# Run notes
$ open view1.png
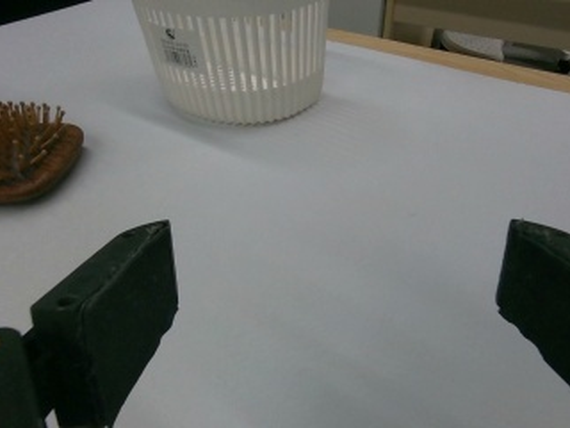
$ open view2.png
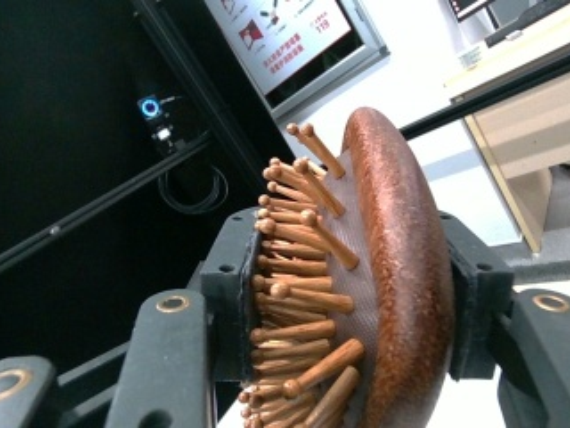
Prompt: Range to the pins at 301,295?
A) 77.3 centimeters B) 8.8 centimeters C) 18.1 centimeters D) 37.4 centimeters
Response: B

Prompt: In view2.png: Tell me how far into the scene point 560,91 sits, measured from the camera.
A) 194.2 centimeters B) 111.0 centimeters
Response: B

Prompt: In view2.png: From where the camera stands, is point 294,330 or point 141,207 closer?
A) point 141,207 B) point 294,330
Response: B

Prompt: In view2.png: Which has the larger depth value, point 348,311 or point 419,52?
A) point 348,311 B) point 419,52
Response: B

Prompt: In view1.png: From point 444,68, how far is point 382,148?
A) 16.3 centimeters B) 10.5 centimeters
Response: A

